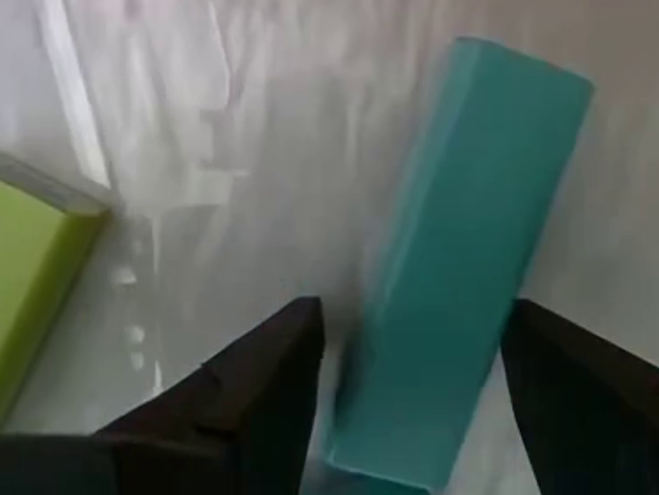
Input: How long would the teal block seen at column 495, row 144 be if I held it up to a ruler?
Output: The longest measurement of the teal block seen at column 495, row 144 is around 7.4 cm.
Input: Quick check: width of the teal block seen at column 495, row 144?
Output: In reality, the teal block seen at column 495, row 144 is 2.3 cm wide.
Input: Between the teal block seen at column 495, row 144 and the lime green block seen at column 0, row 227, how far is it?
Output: A straight line from the lime green block seen at column 0, row 227 to the teal block seen at column 495, row 144 would be 7.8 cm long.
